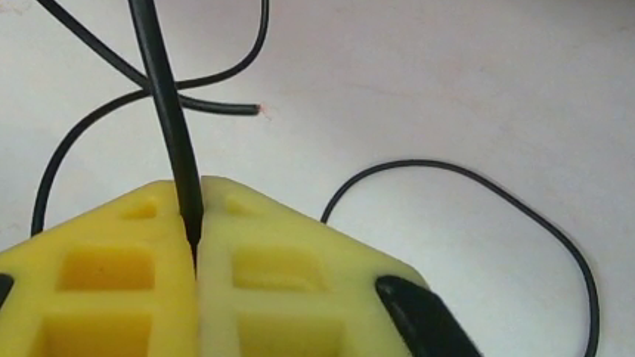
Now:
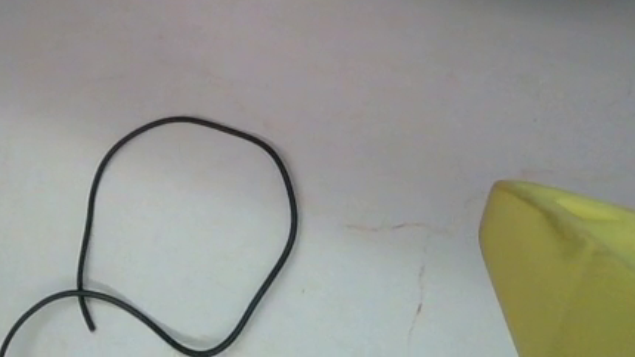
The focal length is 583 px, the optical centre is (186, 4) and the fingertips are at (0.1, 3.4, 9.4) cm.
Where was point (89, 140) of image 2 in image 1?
[337, 150]
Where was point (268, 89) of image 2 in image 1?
[590, 179]
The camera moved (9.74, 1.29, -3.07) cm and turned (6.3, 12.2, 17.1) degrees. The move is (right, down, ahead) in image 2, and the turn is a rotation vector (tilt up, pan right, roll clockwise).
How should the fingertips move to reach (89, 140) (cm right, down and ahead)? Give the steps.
Match in image 1: (337, 150)
Lens distortion: small
Without the rotation = (337, 150) rotated by (-6.3, -12.2, -17.1) degrees = (259, 179)
Disparity in x = 259 − 89 = 170 px
Pixels from centre = 259 − 186 = 73 px
Depth = (focal length × move right − pixels from centre × move ahead) ÷ disparity = (583 × 9.74 − 73 × (-3.07)) ÷ 170 = (5678.42 − (-224.11)) ÷ 170 = 5902.53 ÷ 170 = 34.7 cm
Right of the camera = (x − centre x) × depth ÷ focal length = (89 − 186) × 34.7 ÷ 583 = -5.8 cm
Down from the camera = (y − centre y) × depth ÷ focal length = (140 − 4) × 34.7 ÷ 583 = 8.1 cm
From the fingertips = (right, down, depth) − fingertips = (-5.8, 8.1, 34.7) − (0.1, 3.4, 9.4) = (-5.9, 4.7, 25.3) cm
Is that point where the fingertips would close? no
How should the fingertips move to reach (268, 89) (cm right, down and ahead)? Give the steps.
Match in image 1: (590, 179)
Lens distortion: small
Without the rotation = (590, 179) rotated by (-6.3, -12.2, -17.1) degrees = (474, 125)
Disparity in x = 474 − 268 = 206 px
Pixels from centre = 474 − 186 = 288 px
Depth = (focal length × move right − pixels from centre × move ahead) ÷ disparity = (583 × 9.74 − 288 × (-3.07)) ÷ 206 = (5678.42 − (-884.16)) ÷ 206 = 6562.58 ÷ 206 = 31.9 cm
Right of the camera = (x − centre x) × depth ÷ focal length = (268 − 186) × 31.9 ÷ 583 = 4.5 cm
Down from the camera = (y − centre y) × depth ÷ focal length = (89 − 4) × 31.9 ÷ 583 = 4.7 cm
From the fingertips = (right, down, depth) − fingertips = (4.5, 4.7, 31.9) − (0.1, 3.4, 9.4) = (4.4, 1.3, 22.5) cm
Is that point where the fingertips would close? no
